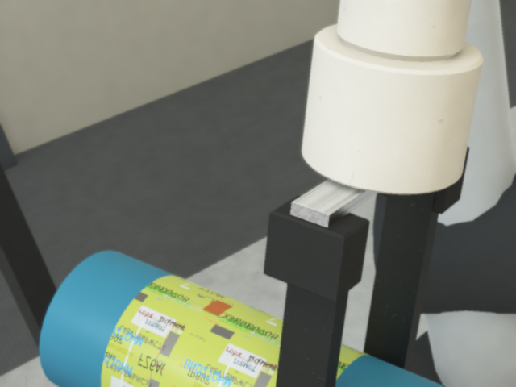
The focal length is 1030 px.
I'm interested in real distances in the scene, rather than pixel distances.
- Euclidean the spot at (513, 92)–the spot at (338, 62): 2.81 meters
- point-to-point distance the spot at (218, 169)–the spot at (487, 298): 2.39 meters
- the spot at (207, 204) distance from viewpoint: 2.97 meters
